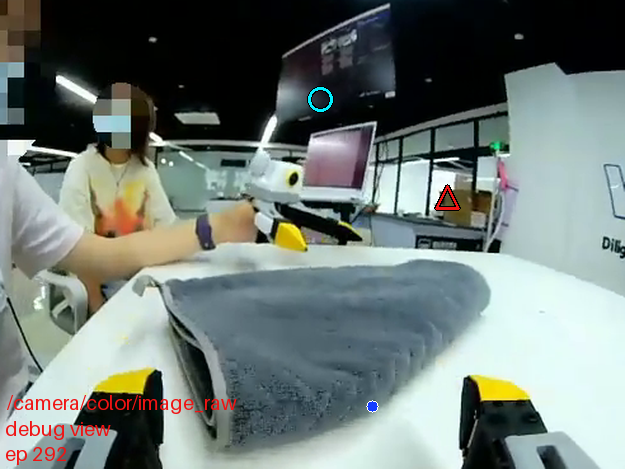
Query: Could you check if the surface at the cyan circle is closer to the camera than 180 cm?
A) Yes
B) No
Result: A
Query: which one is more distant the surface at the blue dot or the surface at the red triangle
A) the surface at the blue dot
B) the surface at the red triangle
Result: B
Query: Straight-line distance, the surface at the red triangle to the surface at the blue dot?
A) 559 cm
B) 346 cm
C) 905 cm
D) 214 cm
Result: B
